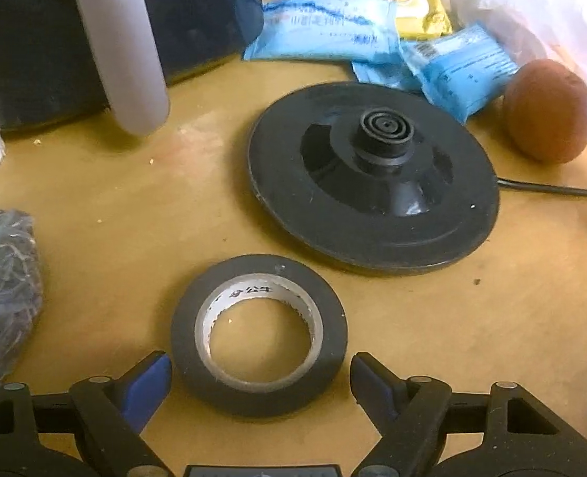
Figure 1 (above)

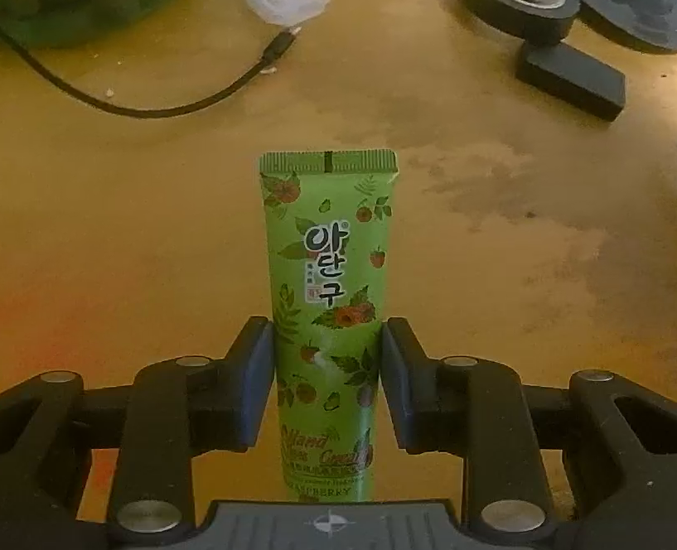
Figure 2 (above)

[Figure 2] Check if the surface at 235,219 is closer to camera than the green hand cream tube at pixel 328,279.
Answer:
no
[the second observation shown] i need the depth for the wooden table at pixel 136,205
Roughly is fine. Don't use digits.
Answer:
twenty-six centimetres
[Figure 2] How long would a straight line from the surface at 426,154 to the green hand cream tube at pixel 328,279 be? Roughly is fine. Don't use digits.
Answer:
twenty centimetres
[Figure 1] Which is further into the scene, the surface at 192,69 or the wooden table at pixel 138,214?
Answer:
the surface at 192,69
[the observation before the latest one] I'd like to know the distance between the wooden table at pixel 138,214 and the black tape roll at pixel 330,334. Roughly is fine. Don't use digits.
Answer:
thirteen centimetres
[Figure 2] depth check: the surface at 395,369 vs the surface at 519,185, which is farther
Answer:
the surface at 519,185
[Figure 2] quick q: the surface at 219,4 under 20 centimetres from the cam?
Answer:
no
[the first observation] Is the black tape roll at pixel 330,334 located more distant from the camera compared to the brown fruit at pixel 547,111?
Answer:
no
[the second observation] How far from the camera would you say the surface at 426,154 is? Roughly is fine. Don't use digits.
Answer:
thirty centimetres
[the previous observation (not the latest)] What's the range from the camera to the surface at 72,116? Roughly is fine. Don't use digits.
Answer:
twenty-five centimetres
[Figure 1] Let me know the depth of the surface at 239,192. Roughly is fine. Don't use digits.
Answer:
twenty-two centimetres
